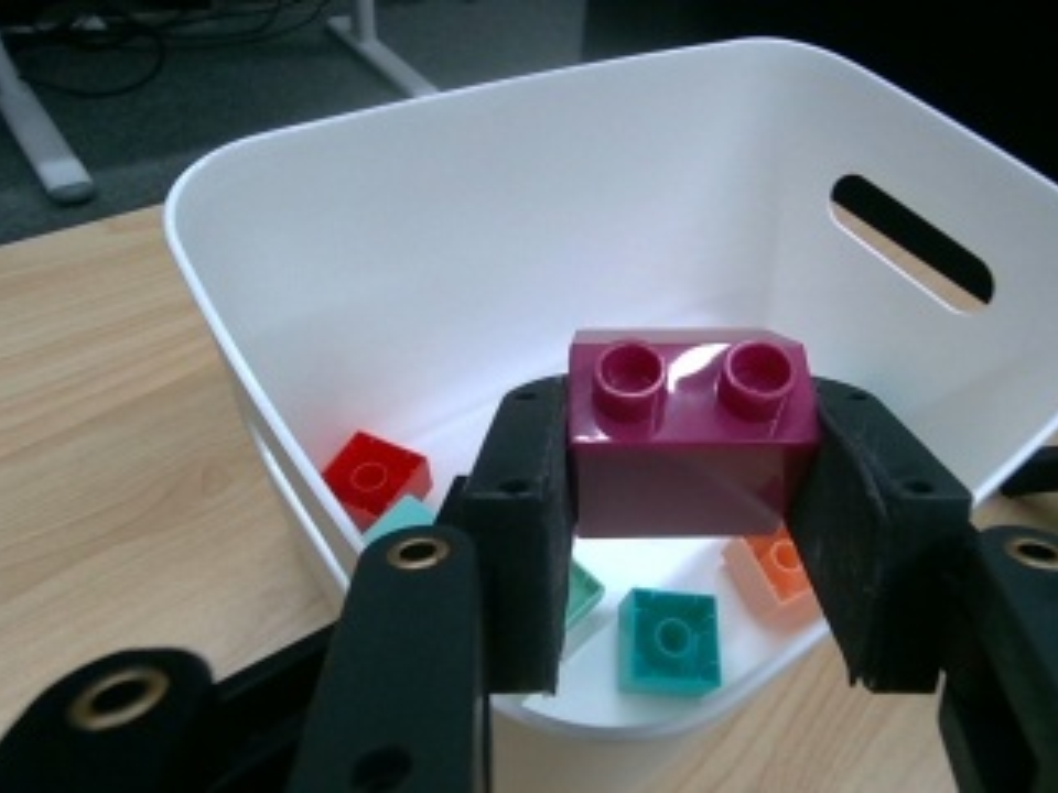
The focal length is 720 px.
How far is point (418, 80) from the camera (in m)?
1.723
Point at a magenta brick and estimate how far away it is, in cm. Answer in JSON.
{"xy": [692, 434], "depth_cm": 9.2}
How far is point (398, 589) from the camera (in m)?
0.063
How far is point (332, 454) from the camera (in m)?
0.273
